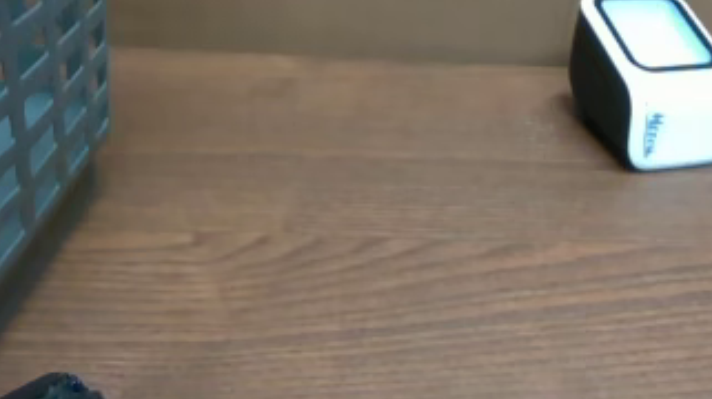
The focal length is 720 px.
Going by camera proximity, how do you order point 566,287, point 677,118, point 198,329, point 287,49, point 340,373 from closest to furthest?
point 340,373 → point 198,329 → point 566,287 → point 677,118 → point 287,49

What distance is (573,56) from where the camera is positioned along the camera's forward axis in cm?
51.8

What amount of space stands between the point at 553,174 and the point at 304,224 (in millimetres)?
168

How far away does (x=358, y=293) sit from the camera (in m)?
0.367

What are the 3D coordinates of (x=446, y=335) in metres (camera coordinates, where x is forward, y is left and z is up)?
(0.343, -0.044, -0.064)

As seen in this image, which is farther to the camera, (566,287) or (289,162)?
(289,162)

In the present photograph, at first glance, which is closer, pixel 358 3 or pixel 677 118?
pixel 677 118

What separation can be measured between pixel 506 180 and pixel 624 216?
0.077 metres

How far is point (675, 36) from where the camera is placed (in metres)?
0.472

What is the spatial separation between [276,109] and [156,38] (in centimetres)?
15.8

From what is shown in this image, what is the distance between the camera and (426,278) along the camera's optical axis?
37.7 cm

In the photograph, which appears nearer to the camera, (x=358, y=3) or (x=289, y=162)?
(x=289, y=162)

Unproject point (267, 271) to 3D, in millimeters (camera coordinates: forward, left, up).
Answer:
(382, 44, -37)

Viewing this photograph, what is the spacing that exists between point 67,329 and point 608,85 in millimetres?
350

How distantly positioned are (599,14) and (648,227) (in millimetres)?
161

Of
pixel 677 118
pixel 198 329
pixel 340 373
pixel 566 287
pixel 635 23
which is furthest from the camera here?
pixel 635 23

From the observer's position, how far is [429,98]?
1.820 ft

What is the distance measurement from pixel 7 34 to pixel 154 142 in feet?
0.664

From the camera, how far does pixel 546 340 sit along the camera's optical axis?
0.339 metres

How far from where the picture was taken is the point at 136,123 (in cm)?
51.2

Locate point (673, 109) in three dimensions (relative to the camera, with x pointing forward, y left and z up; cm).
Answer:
(44.4, -20.6, 5.8)

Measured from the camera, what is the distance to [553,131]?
0.512 m

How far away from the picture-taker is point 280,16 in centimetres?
60.7
